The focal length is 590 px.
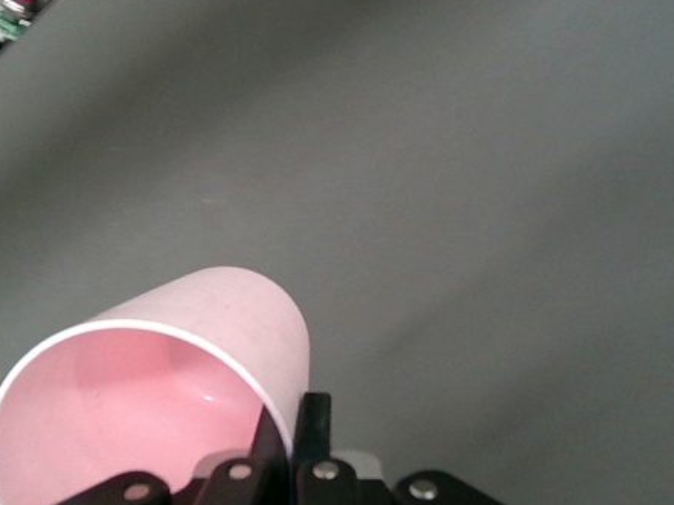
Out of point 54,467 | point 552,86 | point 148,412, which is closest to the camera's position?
point 54,467

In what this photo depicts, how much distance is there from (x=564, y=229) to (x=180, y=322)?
0.440 m

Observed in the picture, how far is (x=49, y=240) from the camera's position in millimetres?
579

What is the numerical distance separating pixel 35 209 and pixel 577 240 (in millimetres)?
511

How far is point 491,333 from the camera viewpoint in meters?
0.531

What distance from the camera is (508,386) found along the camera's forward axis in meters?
0.535

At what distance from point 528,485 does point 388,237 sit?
260 mm

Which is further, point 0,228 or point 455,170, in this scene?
point 0,228

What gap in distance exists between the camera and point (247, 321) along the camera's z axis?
157mm

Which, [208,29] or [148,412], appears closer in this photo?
[148,412]

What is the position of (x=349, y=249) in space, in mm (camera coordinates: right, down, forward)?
(11, -3, 538)

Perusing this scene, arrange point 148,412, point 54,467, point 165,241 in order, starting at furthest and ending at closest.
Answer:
point 165,241 → point 148,412 → point 54,467

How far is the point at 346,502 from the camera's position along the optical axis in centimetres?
11.0

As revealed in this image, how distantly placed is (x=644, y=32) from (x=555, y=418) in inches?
13.25

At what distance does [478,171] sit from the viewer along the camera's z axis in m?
0.512

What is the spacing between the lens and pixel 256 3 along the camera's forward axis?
51.6 centimetres

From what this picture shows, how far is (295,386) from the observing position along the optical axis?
15.6 cm

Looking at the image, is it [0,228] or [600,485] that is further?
[0,228]

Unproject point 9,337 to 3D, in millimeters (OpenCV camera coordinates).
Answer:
(-338, 88, 602)

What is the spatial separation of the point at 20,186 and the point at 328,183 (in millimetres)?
311

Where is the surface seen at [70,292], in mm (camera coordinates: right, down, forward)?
(-266, 39, 584)

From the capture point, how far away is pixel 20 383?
0.147 meters

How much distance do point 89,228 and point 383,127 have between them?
30.2cm
